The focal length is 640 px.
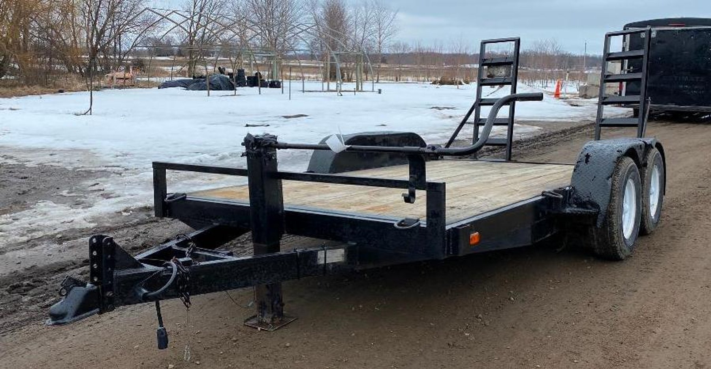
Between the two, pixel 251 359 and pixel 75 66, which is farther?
pixel 75 66

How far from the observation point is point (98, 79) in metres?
33.3

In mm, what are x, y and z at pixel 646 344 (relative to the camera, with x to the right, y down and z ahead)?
(1591, 875, 3523)

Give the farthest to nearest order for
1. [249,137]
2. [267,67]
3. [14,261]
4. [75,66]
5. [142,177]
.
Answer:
[267,67]
[75,66]
[142,177]
[14,261]
[249,137]

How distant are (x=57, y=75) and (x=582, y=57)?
58.0 meters

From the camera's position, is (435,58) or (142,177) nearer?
(142,177)

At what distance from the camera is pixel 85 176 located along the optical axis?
28.6 feet

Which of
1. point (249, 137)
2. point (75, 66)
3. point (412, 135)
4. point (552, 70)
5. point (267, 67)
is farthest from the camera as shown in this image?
point (552, 70)

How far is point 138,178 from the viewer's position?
8.45 m

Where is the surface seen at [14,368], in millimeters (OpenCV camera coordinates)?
(-1762, 952, 3324)

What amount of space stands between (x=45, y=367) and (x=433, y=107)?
20.5m

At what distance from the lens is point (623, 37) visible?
16250mm

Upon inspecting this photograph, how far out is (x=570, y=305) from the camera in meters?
4.09

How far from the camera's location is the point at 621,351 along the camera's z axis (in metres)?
3.44

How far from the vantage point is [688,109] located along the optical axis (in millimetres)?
16375

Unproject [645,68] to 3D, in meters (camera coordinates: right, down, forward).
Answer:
(2.78, -1.11, 6.16)

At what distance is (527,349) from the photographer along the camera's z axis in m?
3.48

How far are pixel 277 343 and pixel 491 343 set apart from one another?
3.88 feet

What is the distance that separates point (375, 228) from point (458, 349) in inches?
32.6

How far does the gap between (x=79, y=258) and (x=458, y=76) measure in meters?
48.3

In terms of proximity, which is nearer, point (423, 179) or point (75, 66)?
point (423, 179)

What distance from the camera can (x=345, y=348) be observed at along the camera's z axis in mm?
3510

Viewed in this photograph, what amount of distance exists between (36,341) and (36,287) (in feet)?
3.12
